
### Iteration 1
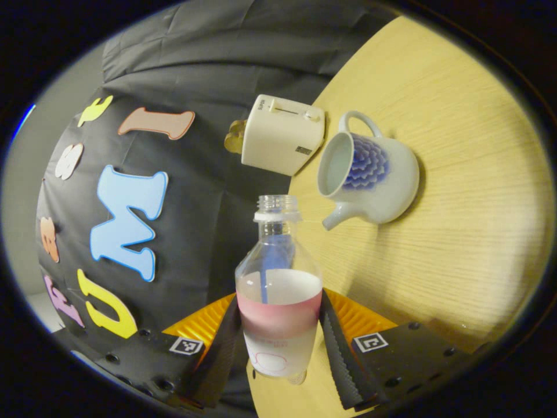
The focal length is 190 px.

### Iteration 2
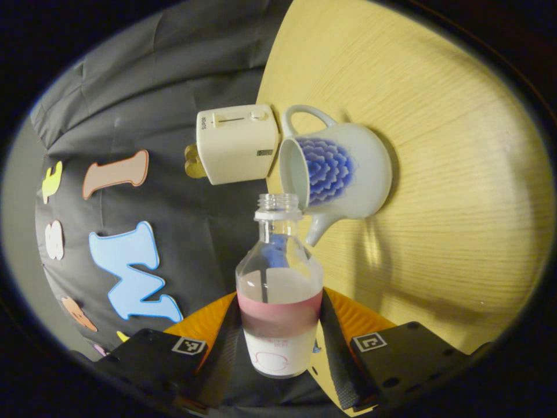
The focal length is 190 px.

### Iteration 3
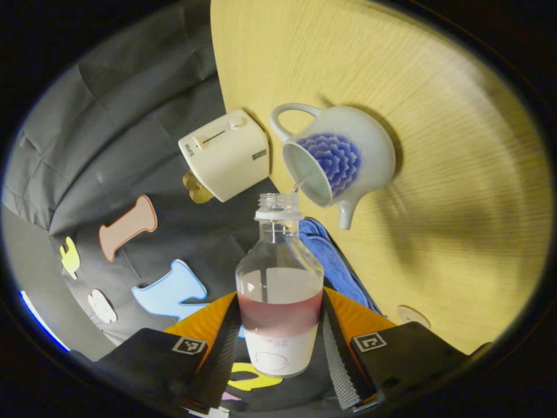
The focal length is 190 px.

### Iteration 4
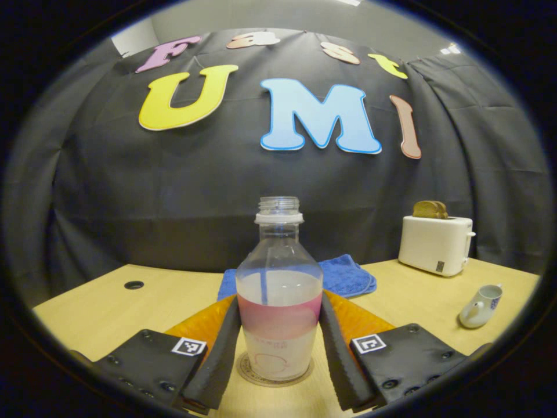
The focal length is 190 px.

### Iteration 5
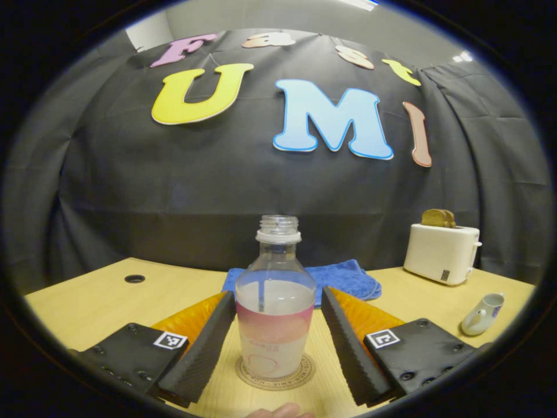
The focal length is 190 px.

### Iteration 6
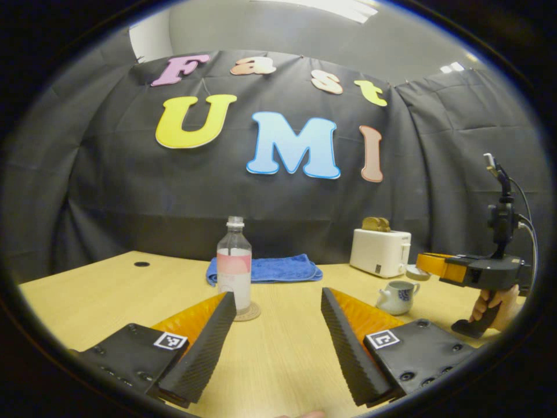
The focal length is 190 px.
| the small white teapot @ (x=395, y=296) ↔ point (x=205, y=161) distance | 69.9 cm |
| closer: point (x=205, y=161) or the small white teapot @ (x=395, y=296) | The small white teapot @ (x=395, y=296) |
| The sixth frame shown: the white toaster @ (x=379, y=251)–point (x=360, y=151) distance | 49.6 cm |
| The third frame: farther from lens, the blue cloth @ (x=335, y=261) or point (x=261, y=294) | The blue cloth @ (x=335, y=261) |
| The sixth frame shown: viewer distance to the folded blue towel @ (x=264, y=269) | 50.6 cm |
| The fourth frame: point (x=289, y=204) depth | 11.8 cm |
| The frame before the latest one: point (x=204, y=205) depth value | 42.4 cm |
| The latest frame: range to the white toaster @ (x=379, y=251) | 48.4 cm |
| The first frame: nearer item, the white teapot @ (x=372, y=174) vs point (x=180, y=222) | The white teapot @ (x=372, y=174) |
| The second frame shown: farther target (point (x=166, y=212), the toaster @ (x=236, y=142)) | Point (x=166, y=212) |
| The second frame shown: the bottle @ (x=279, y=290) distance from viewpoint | 9.7 cm |
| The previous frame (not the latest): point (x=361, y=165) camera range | 45.9 cm |
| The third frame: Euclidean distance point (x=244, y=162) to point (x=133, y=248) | 50.6 cm |
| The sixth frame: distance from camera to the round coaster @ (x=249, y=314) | 26.1 cm |
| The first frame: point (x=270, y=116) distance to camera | 30.2 cm |
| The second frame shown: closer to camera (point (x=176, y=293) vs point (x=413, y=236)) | Point (x=413, y=236) |
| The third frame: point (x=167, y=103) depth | 37.9 cm |
